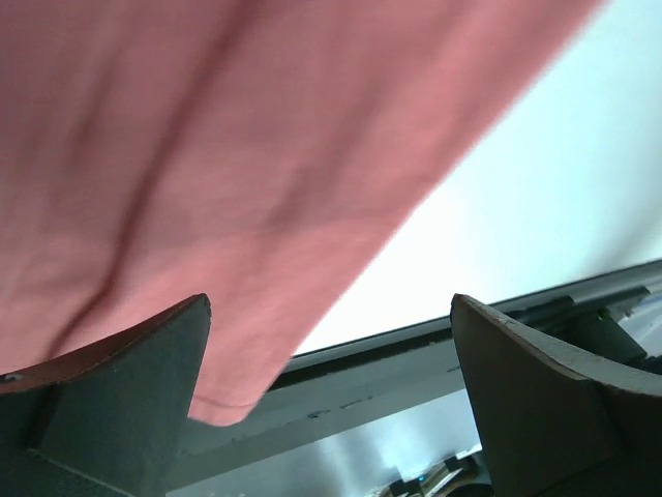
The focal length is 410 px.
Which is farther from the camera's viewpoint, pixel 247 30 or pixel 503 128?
pixel 503 128

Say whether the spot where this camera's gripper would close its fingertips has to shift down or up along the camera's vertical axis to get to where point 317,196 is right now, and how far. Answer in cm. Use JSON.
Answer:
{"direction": "up", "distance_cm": 4.3}

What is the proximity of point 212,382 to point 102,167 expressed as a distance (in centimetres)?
15.8

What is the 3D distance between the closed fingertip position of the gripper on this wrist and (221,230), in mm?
56

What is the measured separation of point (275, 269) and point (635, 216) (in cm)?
30.5

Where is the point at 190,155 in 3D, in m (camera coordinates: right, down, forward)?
(-0.049, -0.035, 0.141)

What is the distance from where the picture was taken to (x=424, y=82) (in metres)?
0.153

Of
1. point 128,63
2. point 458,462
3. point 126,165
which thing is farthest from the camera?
point 458,462

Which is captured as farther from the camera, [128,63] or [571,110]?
[571,110]

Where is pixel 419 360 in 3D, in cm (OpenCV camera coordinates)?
(7.8, 9.2, 35.4)

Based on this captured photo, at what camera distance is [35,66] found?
0.351 feet

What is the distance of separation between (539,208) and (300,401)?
8.86 inches

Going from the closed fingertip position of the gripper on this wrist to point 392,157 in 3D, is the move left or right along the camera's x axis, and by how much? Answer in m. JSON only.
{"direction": "right", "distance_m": 0.028}

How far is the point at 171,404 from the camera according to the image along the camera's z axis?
0.114m

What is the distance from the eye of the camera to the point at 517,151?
212 millimetres

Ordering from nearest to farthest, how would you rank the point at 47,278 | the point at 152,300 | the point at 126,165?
the point at 126,165 < the point at 47,278 < the point at 152,300

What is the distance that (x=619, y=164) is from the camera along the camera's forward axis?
259 mm

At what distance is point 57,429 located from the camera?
0.068m

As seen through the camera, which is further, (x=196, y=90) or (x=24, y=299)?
(x=24, y=299)

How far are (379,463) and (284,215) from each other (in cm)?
50.5

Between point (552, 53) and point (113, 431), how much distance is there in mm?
193

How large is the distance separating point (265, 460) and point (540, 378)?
368 mm

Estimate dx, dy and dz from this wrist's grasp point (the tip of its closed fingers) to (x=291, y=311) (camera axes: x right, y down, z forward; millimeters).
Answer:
(-21, 15, 83)

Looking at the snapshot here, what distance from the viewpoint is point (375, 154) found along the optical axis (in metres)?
0.171

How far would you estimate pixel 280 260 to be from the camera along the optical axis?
0.650ft

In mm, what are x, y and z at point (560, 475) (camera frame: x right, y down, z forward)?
(44, 42, 77)

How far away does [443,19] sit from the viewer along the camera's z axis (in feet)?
0.453
